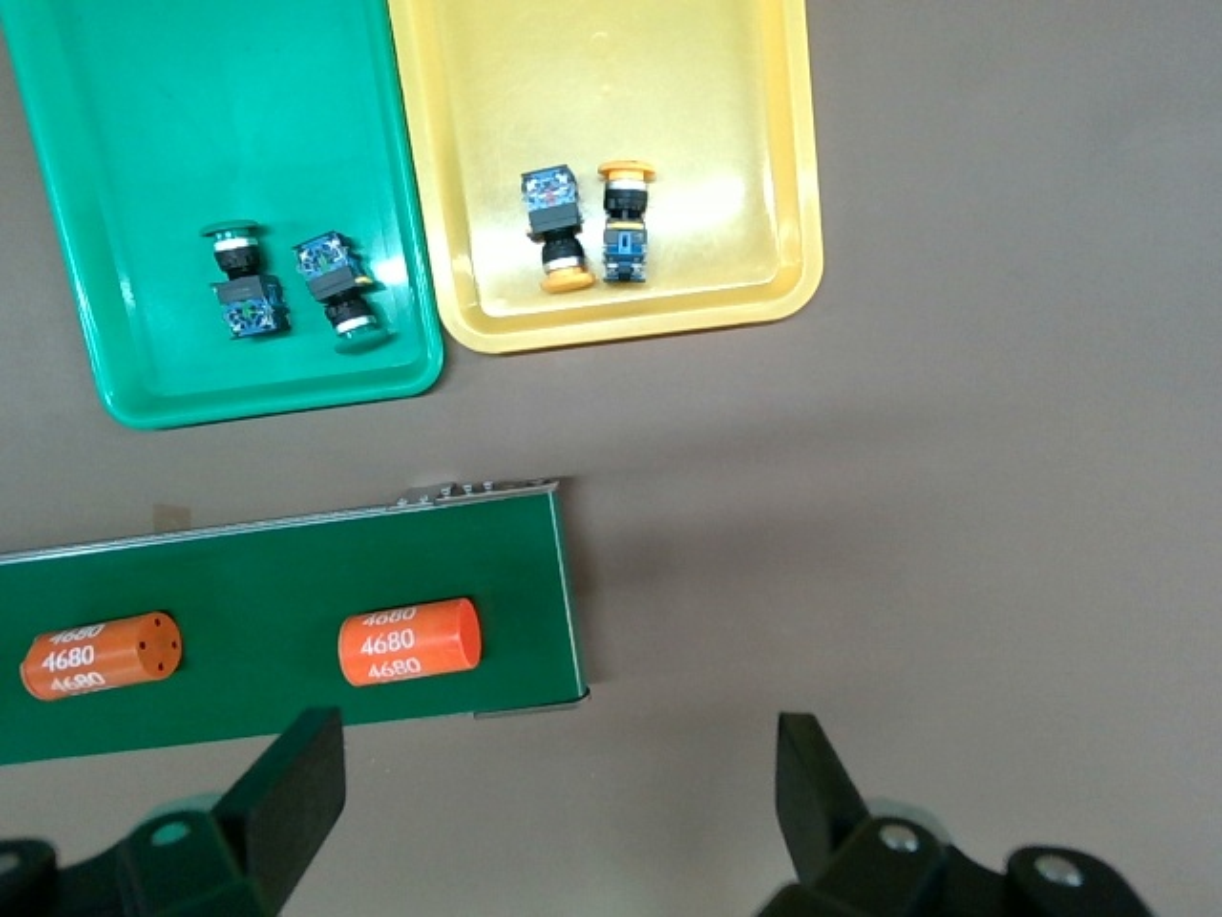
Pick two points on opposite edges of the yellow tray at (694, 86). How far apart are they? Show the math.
True size: about 26.3 cm
Edges: (419, 178), (814, 149)
Size in pixels = sqrt((814 - 419)^2 + (178 - 149)^2) = 396 px
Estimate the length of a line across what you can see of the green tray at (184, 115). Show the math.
True size: about 25.0 cm
Edges: (56, 222), (412, 163)
Size in pixels = sqrt((412 - 56)^2 + (222 - 163)^2) = 361 px
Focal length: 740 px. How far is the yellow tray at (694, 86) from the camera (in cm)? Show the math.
Depth = focal length * true size / size in pixels = 740 * 26.3 / 396 = 49.1 cm
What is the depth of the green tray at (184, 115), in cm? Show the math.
Depth = focal length * true size / size in pixels = 740 * 25.0 / 361 = 51.2 cm
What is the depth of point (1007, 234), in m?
0.518
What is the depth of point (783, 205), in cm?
51.2
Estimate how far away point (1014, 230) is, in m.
0.517
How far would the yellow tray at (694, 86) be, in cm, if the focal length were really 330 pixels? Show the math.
Depth = focal length * true size / size in pixels = 330 * 26.3 / 396 = 21.9 cm
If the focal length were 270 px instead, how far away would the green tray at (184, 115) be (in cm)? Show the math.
Depth = focal length * true size / size in pixels = 270 * 25.0 / 361 = 18.7 cm
